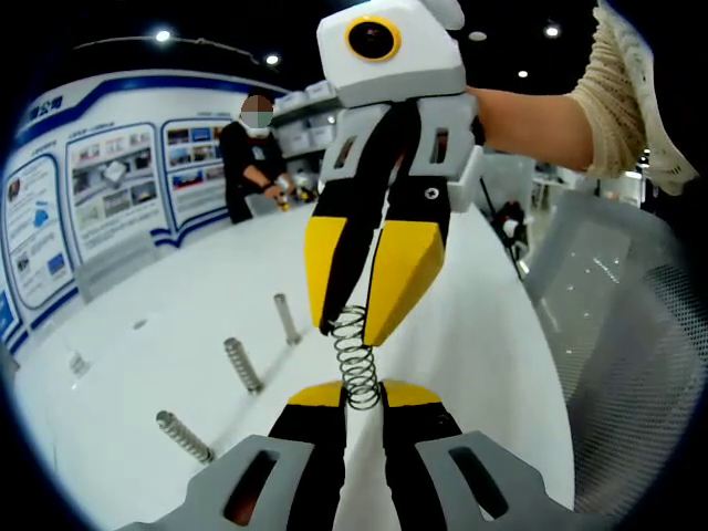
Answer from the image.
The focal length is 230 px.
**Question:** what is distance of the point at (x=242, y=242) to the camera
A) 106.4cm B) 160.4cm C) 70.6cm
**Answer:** C

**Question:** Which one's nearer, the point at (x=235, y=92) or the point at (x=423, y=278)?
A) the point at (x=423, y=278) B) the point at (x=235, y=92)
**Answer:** A

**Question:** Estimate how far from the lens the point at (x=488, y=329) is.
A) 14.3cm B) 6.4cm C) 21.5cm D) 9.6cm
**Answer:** C

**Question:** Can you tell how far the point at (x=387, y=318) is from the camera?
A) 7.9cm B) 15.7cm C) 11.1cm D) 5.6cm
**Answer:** A

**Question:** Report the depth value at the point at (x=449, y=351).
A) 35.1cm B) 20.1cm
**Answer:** B

